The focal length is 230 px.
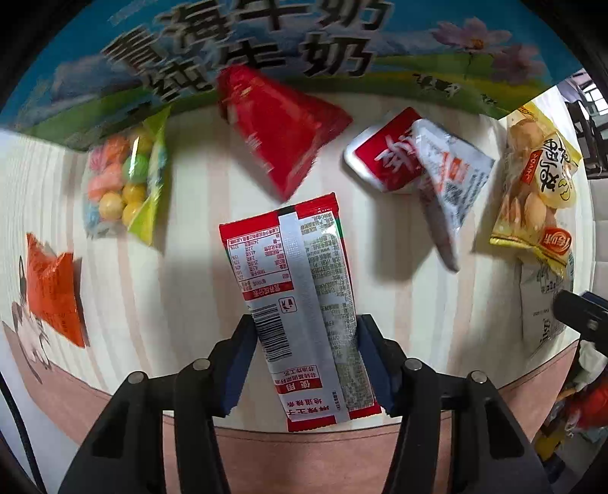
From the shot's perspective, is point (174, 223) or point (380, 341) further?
point (174, 223)

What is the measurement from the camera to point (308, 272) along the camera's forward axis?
0.101 metres

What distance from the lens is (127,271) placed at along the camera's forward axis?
112 mm

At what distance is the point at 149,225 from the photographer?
0.325ft

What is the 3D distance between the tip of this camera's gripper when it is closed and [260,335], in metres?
0.032

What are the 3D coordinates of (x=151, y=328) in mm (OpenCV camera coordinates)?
(-94, 43, 114)

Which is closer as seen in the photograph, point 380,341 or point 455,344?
point 380,341

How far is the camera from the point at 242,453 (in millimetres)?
122

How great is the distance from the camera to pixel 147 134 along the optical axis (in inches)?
3.64

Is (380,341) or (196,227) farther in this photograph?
(196,227)

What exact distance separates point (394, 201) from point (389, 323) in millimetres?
60

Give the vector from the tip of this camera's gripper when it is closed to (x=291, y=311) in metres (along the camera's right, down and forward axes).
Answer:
(-0.006, -0.010, -0.026)

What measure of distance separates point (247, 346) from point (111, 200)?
112 mm

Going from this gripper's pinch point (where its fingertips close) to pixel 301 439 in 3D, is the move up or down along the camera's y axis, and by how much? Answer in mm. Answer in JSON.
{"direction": "down", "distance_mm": 85}

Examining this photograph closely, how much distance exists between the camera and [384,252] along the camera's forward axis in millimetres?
105

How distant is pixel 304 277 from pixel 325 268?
10 millimetres

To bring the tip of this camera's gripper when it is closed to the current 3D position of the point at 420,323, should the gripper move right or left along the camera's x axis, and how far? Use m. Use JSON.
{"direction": "right", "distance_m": 0.060}

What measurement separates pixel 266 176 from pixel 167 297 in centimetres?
8.4

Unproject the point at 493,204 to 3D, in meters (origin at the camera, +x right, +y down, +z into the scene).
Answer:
(0.110, -0.031, 0.101)

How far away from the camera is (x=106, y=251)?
0.112 m

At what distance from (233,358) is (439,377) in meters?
0.077

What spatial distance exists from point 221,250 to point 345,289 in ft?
0.202

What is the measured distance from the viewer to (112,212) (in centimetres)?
9.8

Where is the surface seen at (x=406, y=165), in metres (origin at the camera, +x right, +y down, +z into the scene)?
(0.050, -0.045, 0.100)

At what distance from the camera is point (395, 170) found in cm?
10.1
